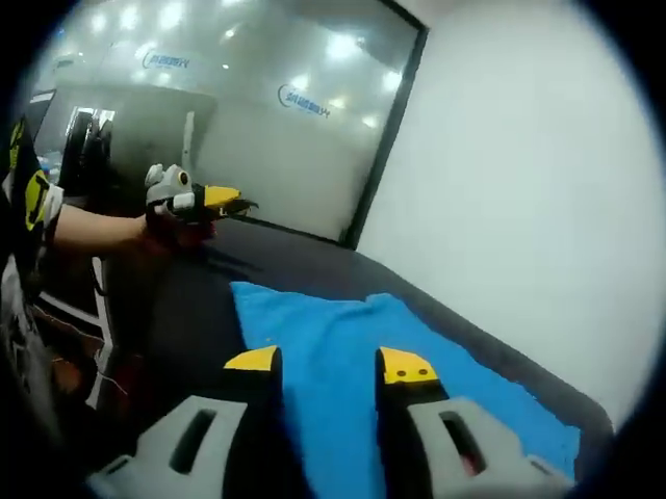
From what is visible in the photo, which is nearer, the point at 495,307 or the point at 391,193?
the point at 495,307

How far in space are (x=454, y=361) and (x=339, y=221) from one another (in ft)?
2.81

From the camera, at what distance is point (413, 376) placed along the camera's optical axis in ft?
0.24

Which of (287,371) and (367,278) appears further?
(367,278)

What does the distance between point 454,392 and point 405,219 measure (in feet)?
2.37

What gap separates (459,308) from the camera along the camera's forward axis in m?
0.56

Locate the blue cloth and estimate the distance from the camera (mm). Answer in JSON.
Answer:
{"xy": [343, 338], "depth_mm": 226}

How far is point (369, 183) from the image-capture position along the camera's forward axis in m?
1.00

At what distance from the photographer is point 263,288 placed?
0.27 meters

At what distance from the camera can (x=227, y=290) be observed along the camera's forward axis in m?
0.26

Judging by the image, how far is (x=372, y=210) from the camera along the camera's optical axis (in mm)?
1006

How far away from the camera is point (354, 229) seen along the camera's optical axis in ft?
3.45

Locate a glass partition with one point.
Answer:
(260, 114)

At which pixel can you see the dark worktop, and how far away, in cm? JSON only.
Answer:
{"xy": [312, 272], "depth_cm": 46.7}

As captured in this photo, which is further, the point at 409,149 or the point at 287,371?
the point at 409,149

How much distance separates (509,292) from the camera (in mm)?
436

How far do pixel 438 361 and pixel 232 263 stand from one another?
353 millimetres

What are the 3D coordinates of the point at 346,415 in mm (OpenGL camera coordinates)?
(11, -123, -129)

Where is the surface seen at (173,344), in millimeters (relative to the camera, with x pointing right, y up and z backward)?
(-131, -79, -135)

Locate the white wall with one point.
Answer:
(541,187)

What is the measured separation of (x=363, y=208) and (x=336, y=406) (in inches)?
37.53
